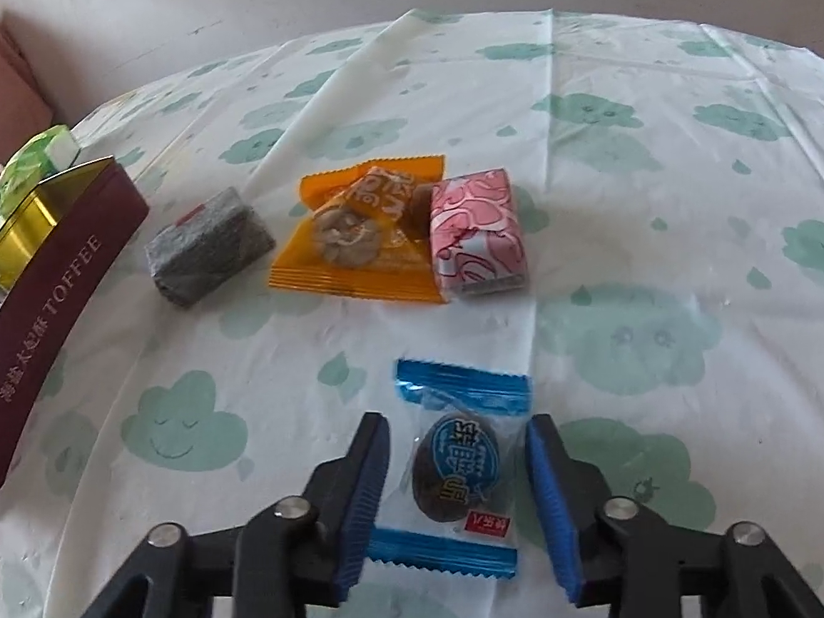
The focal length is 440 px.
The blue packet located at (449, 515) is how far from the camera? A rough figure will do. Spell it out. one hundred three millimetres
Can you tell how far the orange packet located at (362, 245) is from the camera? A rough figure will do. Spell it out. one hundred sixty-two millimetres
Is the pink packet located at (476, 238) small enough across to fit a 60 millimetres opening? yes
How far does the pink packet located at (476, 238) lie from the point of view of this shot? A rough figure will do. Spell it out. one hundred fifty millimetres
